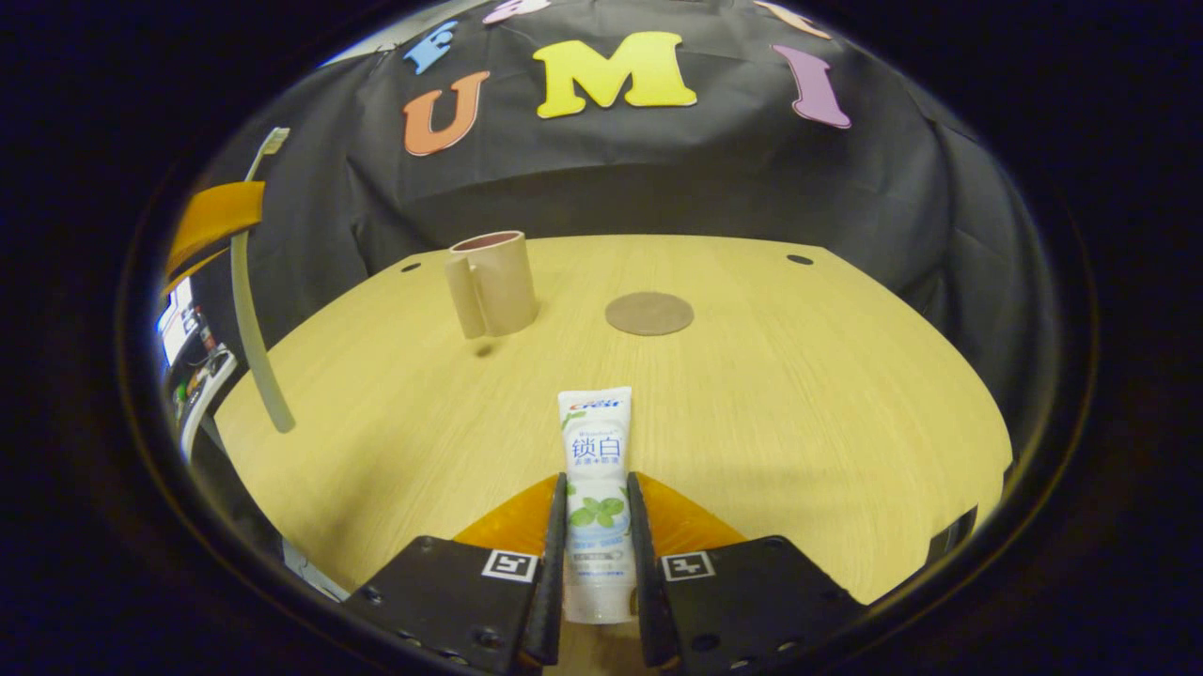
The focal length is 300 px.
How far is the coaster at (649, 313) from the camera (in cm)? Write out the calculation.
True span ≈ 9.5 cm
Edge pixels: (605, 313), (694, 313)
Apparent span = 694 - 605 = 89 px
Distance from the camera = focal length * true span / apparent span = 300 * 9.5 / 89 = 32.0 cm
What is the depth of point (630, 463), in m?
0.165
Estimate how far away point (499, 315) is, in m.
0.285
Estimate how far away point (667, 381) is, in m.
0.224
